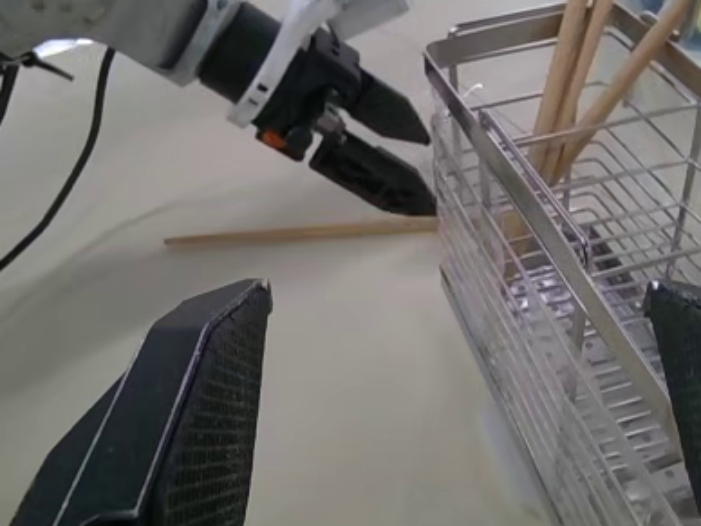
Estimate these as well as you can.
So how far away from us is the spot at (37, 516) in this picture? Round it. Tell me briefly.
Answer: I'd say 2in.
Check whether the distance from the camera to the spot at (514, 22) is below 4in.
Answer: no
The spot at (288, 150) vs the spot at (564, 102), which is nearer the lens? Tell me briefly.
Answer: The spot at (564, 102) is nearer.
Need to know the nearer one: the spot at (246, 4) or the spot at (154, 400). Tell me briefly.
Answer: It's the spot at (154, 400).
is the spot at (488, 413) further away than 30in from cam
Answer: no
Please compute the straight-line distance between the spot at (488, 413) and the spot at (564, 102). Round it. Tell me briefly.
Answer: My estimate is 5in.
Length of the straight line joining the spot at (154, 400) and the spot at (288, 150)? Round it. Tell me briefly.
Answer: approx 12in
